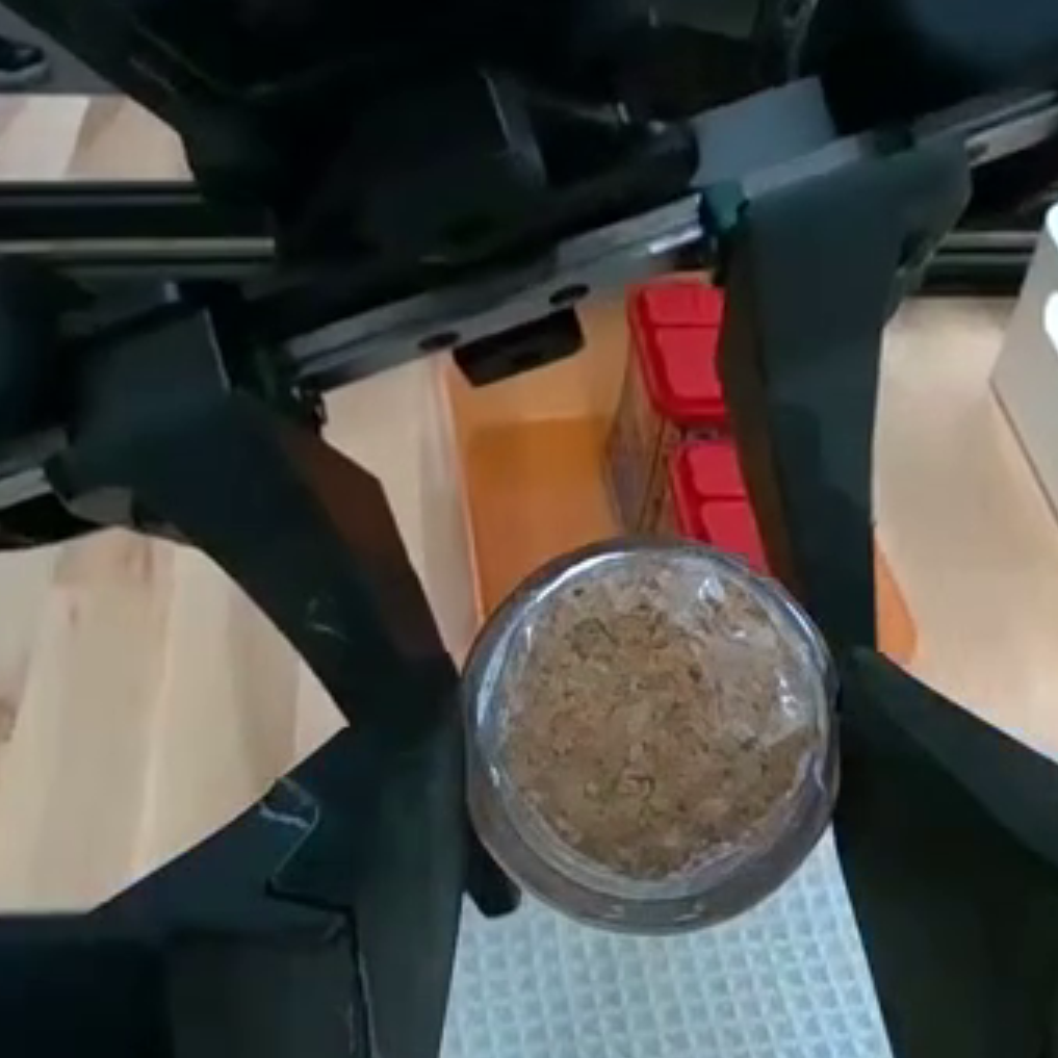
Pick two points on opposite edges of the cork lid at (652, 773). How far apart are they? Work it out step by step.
Actual size ~ 3.6 cm
Edges: (652, 541), (652, 934)
Size in the image = 934 - 541 = 393 px
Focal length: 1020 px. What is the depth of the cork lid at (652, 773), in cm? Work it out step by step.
Distance = focal length * actual size / size in the image = 1020 * 3.6 / 393 = 9.3 cm
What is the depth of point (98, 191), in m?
0.48
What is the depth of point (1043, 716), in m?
0.36
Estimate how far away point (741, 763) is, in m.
0.09
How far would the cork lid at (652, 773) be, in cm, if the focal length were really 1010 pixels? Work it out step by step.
Distance = focal length * actual size / size in the image = 1010 * 3.6 / 393 = 9.3 cm
